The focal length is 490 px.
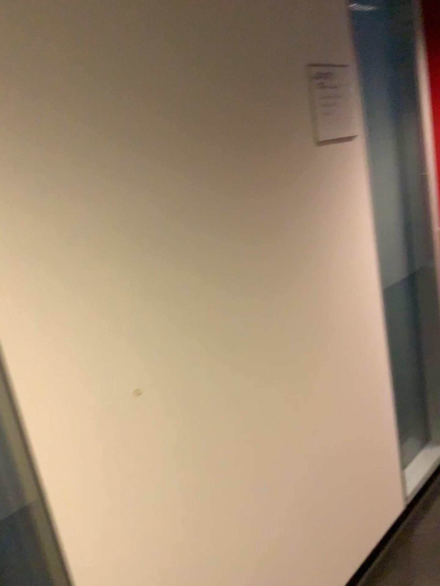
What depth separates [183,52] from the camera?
1.05 m

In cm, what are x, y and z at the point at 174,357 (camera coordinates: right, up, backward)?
(-10, -15, -107)

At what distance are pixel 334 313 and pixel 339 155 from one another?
1.57 feet

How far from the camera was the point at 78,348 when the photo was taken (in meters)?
0.91

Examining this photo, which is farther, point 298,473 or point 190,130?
point 298,473

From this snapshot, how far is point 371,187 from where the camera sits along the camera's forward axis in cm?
169

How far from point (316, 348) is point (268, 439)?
0.31 m

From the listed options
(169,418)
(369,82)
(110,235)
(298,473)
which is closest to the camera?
(110,235)

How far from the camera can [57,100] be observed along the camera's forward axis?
2.85 ft

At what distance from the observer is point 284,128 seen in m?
1.29

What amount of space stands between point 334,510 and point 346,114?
1232 millimetres

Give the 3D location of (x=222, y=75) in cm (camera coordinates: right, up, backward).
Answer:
(1, 49, -113)

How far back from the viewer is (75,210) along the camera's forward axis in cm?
90

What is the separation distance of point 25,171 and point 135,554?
0.79 m

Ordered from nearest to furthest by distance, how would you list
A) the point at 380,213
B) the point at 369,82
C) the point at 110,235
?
the point at 110,235, the point at 369,82, the point at 380,213

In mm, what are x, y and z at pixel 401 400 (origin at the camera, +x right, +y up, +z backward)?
(690, -432, -1847)

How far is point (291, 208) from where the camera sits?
1323 mm

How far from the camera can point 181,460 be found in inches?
43.0

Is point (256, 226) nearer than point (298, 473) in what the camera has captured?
Yes

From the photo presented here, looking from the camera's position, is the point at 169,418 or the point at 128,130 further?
the point at 169,418

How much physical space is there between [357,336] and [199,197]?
781 millimetres

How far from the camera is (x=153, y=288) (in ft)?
3.36

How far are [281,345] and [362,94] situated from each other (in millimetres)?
867
